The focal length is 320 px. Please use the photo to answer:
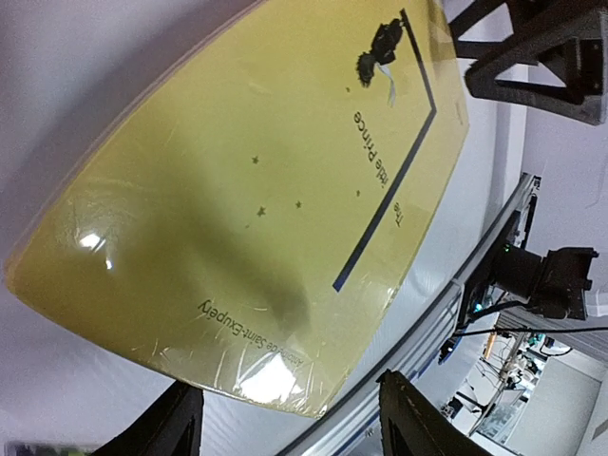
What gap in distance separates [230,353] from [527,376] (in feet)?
9.921

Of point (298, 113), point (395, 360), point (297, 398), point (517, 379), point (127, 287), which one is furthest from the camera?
point (517, 379)

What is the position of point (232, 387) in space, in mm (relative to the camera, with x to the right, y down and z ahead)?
(-19, 50, 87)

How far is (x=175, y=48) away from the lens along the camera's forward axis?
0.085m

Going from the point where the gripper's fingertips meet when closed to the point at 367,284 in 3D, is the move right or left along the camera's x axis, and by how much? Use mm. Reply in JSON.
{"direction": "right", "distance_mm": 28}

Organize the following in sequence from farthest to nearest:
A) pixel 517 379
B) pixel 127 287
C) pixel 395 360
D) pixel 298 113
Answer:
1. pixel 517 379
2. pixel 395 360
3. pixel 298 113
4. pixel 127 287

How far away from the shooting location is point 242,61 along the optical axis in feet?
0.218

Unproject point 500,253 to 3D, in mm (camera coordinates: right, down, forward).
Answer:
(269, 41, 367)

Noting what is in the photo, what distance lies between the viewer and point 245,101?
0.069 metres

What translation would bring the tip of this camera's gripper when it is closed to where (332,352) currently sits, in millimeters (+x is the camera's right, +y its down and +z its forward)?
(14, 0, 27)

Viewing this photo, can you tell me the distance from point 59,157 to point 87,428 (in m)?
0.113

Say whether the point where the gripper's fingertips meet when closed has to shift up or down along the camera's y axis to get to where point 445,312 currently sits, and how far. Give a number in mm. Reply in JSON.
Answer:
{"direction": "down", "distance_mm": 44}

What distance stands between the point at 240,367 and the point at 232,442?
125 mm

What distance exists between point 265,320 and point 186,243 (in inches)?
1.42

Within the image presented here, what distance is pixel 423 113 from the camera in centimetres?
13.6

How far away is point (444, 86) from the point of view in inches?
6.06

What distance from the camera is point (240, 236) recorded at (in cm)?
7.7

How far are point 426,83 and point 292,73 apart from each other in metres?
0.092

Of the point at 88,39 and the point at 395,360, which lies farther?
the point at 395,360

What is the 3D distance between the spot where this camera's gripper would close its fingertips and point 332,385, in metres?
0.045

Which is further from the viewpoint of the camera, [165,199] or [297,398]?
[297,398]

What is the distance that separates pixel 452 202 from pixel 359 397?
0.610 feet

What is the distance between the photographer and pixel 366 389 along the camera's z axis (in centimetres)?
25.3

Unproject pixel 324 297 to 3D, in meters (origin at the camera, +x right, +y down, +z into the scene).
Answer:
(0.010, 0.026, 0.107)

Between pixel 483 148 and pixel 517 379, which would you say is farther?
pixel 517 379

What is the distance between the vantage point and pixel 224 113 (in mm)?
66

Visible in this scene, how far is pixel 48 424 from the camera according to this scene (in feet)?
0.285
